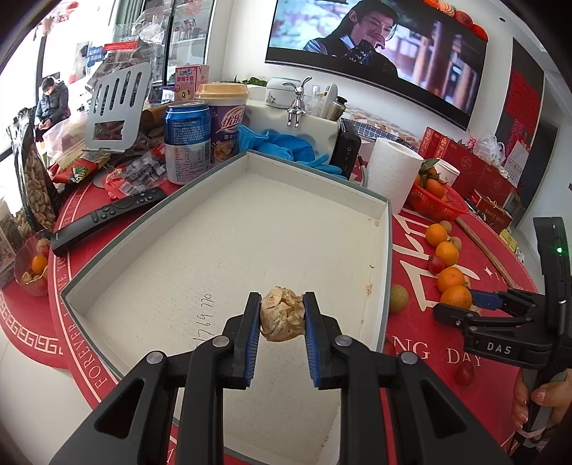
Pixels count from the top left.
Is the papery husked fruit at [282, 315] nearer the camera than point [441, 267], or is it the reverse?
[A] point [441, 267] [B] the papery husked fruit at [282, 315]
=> B
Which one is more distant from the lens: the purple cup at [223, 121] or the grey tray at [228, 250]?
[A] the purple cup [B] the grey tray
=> A
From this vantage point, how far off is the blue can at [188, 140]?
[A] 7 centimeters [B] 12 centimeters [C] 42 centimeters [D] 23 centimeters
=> D
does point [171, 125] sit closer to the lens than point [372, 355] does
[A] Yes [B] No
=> B
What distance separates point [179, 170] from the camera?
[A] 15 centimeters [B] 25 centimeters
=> B
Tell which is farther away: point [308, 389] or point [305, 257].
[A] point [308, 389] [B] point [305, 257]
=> B
